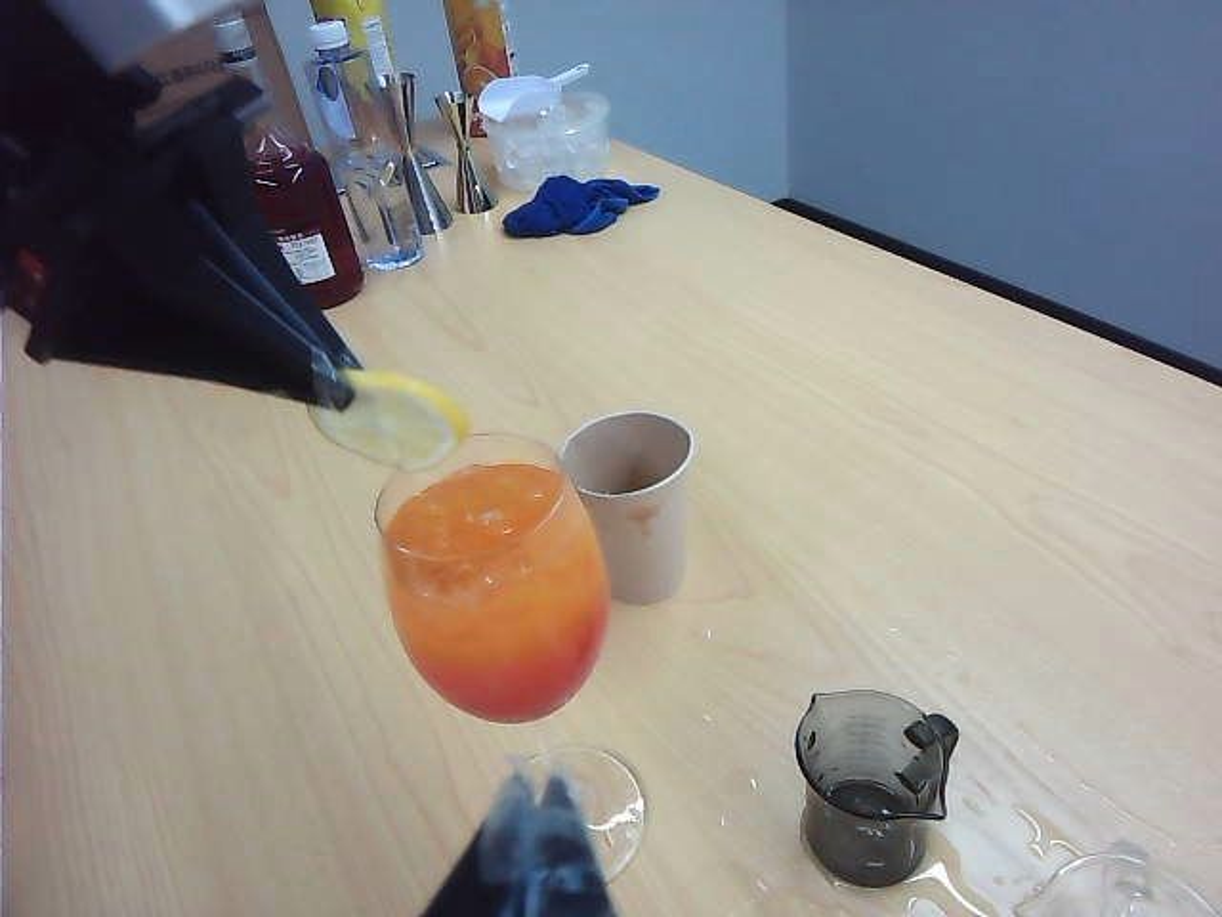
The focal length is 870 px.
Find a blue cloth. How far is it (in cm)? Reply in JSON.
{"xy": [566, 205], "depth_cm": 96.2}
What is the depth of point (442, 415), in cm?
28.2
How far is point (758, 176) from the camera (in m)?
2.515
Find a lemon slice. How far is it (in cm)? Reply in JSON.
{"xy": [401, 421], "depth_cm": 28.4}
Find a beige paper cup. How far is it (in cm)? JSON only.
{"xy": [625, 459], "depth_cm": 51.4}
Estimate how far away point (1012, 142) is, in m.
1.854
